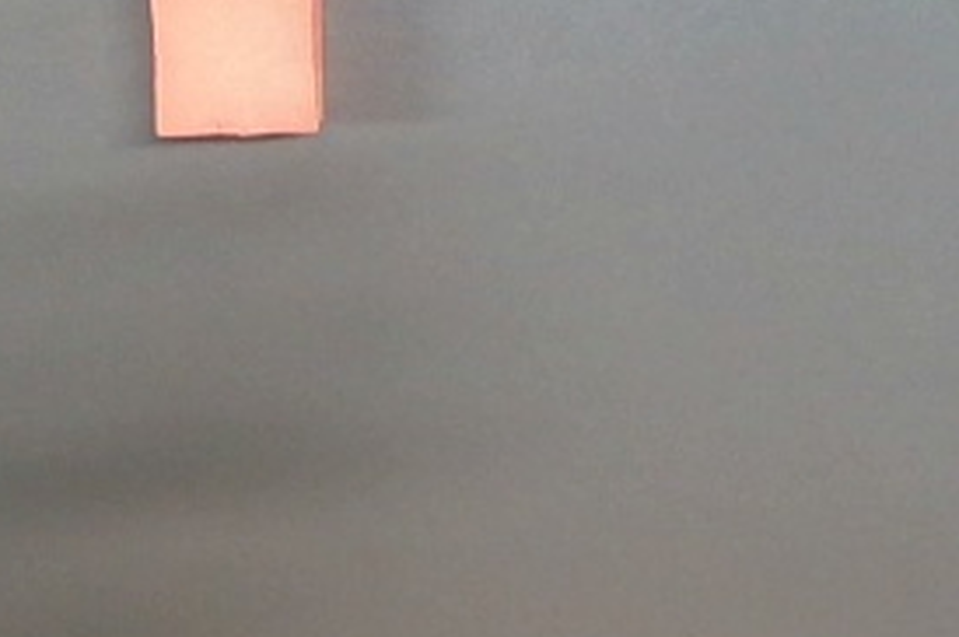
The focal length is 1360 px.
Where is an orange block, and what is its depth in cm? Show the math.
Location: (236, 29)
Edges: (155, 52), (320, 52)
Size in pixels = 320 - 155 = 165 px
Physical size ~ 6.2 cm
Distance = focal length * physical size / size in pixels = 1360 * 6.2 / 165 = 51.1 cm
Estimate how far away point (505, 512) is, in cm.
62.6
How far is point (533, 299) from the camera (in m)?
0.594
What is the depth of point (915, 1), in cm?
55.1
